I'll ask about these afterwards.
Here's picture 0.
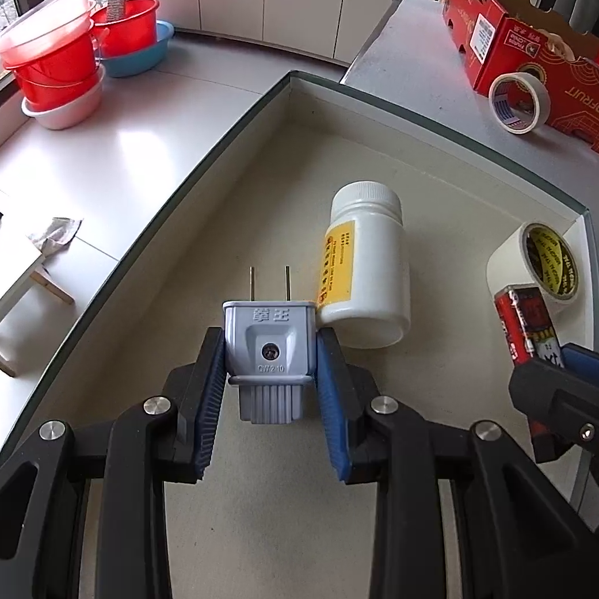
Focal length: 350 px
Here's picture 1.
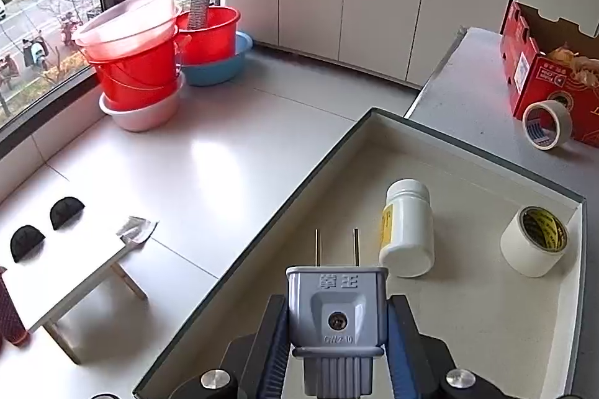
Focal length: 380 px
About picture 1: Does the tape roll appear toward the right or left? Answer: Right
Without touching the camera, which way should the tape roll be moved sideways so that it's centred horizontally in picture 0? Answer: Left
